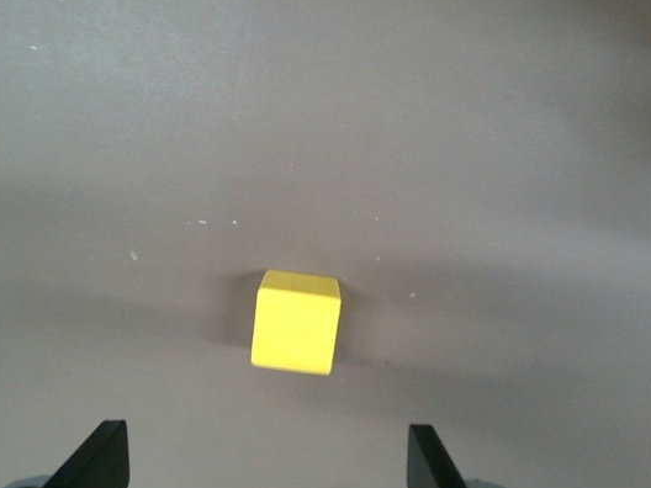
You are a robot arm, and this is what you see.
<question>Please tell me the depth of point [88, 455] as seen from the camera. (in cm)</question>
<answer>12.1</answer>
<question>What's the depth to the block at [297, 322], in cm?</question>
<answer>28.6</answer>
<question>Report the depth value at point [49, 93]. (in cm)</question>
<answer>29.7</answer>
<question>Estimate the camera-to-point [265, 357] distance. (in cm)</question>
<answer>28.9</answer>
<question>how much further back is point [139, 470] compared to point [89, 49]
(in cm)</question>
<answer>6.1</answer>
